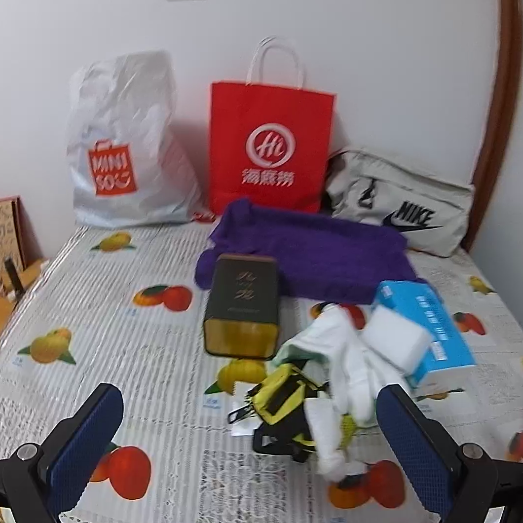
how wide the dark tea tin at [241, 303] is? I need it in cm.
Around 7.8 centimeters across.

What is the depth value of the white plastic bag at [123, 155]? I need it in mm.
Its depth is about 417 millimeters.

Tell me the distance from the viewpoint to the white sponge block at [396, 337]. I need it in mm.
Estimated at 306 millimeters.

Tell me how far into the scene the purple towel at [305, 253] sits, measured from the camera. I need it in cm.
51.5 centimeters or so.

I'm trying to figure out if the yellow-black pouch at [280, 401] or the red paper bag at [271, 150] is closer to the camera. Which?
It's the yellow-black pouch.

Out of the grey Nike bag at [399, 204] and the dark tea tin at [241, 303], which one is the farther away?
The grey Nike bag, by depth.

